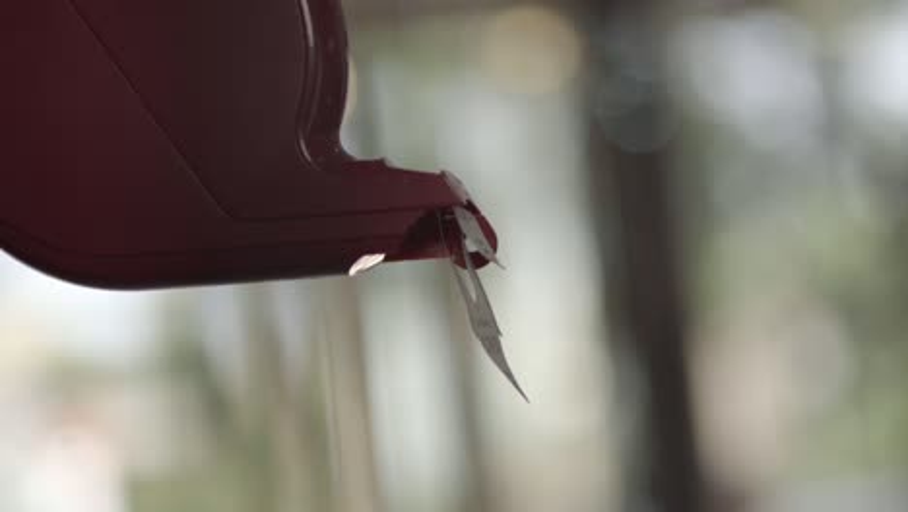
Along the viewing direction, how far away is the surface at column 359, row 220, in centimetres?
Roughly 50.6 cm.

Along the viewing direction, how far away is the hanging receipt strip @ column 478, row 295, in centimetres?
Roughly 51.5 cm.

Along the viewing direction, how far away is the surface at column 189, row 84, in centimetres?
Roughly 50.9 cm.

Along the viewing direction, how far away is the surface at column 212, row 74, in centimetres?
Roughly 51.0 cm.

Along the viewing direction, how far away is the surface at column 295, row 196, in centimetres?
Roughly 50.7 cm.

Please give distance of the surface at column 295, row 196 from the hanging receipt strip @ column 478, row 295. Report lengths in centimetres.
Roughly 5.5 cm in a straight line.

